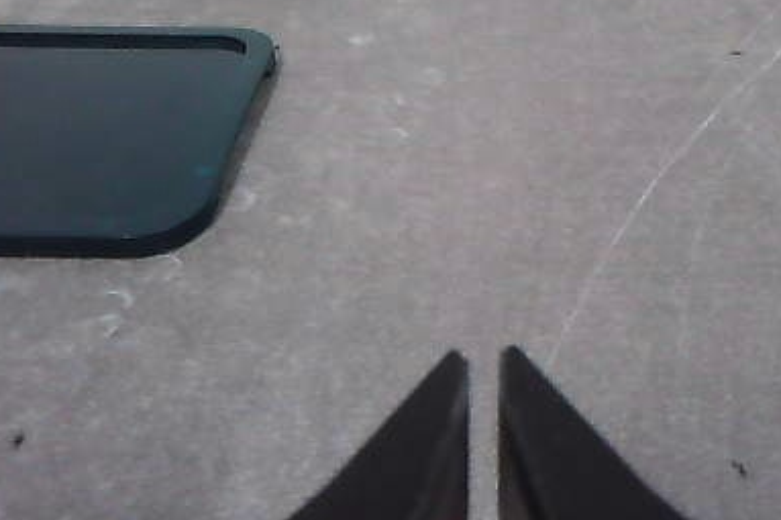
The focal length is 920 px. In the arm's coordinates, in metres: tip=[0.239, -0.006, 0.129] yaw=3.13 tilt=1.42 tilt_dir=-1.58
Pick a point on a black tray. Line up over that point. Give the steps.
Black tray: pixel (17, 139)
Where the gripper would land: below the image
Error right in the image ≈ -0.187 m
Error up in the image ≈ 0.232 m
Image right, in the arm's axes = (cos(yaw), sin(yaw)) = (cos(3.13), sin(3.13)) = (-1.000, 0.012)
Image up, in the arm's axes = (-sin(yaw), cos(yaw)) = (-0.012, -1.000)
Move = error right × image right + error up × image up = -0.187 × (-1.000, 0.012) + 0.232 × (-0.012, -1.000) = (0.184, -0.234) m
Target = tip + move = (0.239, -0.006) + (0.184, -0.234) = (0.423, -0.240) m
Length of the move = √(0.184² + (-0.234)²) = 0.298 m
Lined up already (within 0.02 m)? 0.298 ≥ 0.02, so no
